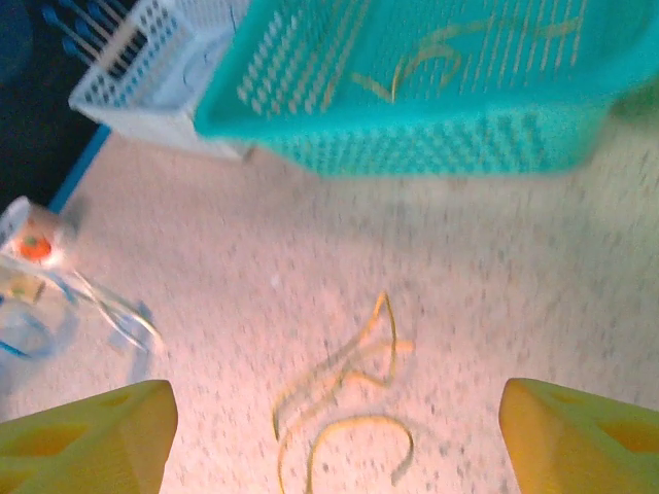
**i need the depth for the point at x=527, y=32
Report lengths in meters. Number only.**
0.289

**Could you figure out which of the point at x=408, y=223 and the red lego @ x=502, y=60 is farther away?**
no red lego in this image

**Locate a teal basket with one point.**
x=443, y=154

